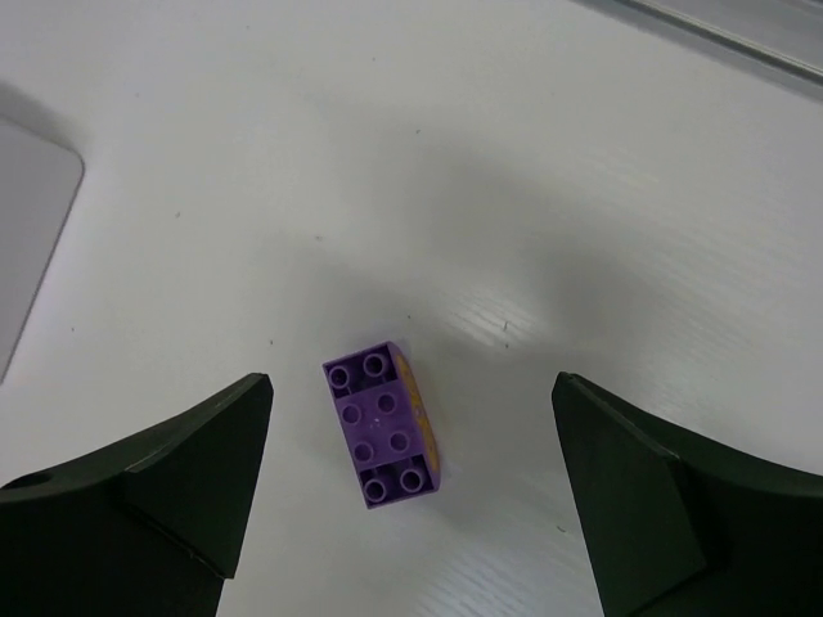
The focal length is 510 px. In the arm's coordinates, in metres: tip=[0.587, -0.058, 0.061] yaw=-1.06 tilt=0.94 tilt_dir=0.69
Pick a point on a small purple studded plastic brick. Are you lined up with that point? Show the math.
Small purple studded plastic brick: at (381, 411)
Going straight down, the gripper lands at: (453, 374)
Offset right in the image: about -0.028 m
Offset up in the image: about -0.014 m
Image right, in the arm's axes = (cos(yaw), sin(yaw)) = (cos(-1.06), sin(-1.06)) = (0.489, -0.872)
Image up, in the arm's axes = (-sin(yaw), cos(yaw)) = (0.872, 0.489)
Move = offset right * image right + offset up * image up = -0.028 * (0.489, -0.872) + (-0.014) * (0.872, 0.489) = (-0.026, 0.018) m
New position = tip + move = (0.587, -0.058) + (-0.026, 0.018) = (0.561, -0.040) m
Length of the move = sqrt((-0.026)^2 + 0.018^2) = 0.032 m
Lined up (within 0.02 m)? 0.032 >= 0.02, so no
